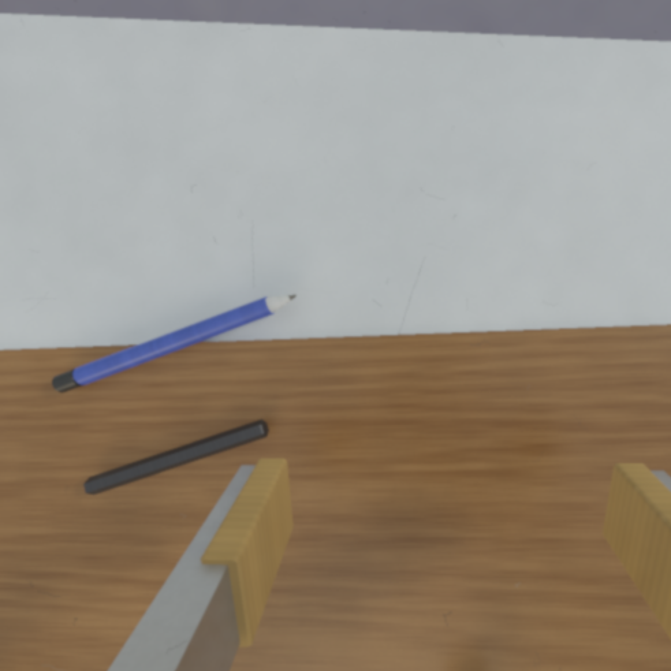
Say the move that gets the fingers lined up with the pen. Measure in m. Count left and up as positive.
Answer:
[0.095, 0.027]
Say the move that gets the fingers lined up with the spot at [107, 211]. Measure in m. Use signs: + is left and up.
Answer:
[0.129, 0.073]
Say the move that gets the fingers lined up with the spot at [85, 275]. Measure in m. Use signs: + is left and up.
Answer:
[0.136, 0.049]
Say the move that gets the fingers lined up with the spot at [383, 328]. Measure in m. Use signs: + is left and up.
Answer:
[0.018, 0.031]
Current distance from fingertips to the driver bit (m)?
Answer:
0.095
